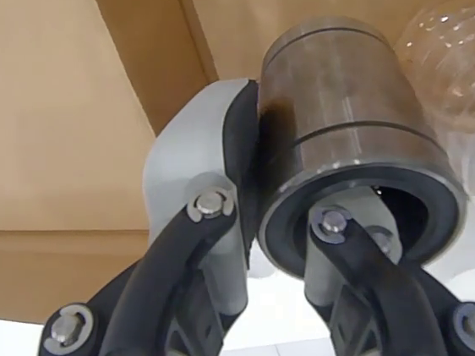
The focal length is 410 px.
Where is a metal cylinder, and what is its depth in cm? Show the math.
Location: (340, 111)
Opposite edges: (260, 151), (434, 135)
Apparent size = sqrt((434 - 260)^2 + (151 - 135)^2) = 175 px
True size: about 5.1 cm
Depth = focal length * true size / apparent size = 410 * 5.1 / 175 = 11.9 cm
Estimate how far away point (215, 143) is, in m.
0.108
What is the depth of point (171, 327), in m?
0.074
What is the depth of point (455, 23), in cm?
17.2
